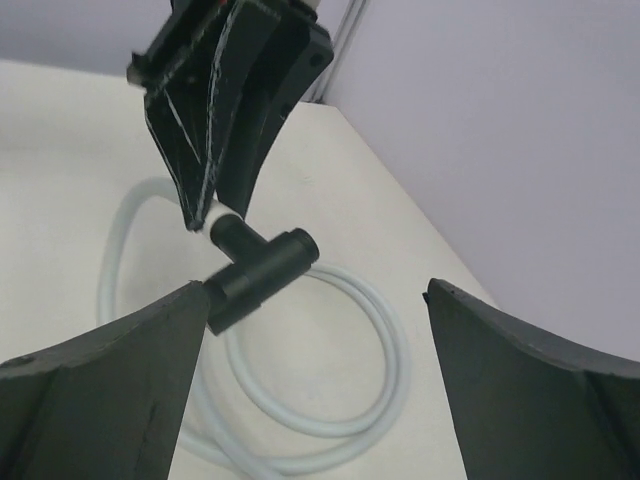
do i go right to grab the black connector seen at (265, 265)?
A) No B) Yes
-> A) No
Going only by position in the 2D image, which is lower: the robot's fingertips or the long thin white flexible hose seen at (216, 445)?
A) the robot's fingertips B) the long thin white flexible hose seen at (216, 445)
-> B) the long thin white flexible hose seen at (216, 445)
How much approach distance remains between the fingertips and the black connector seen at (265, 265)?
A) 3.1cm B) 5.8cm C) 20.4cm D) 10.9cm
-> A) 3.1cm
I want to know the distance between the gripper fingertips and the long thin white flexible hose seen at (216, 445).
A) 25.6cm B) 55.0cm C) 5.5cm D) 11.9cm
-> A) 25.6cm
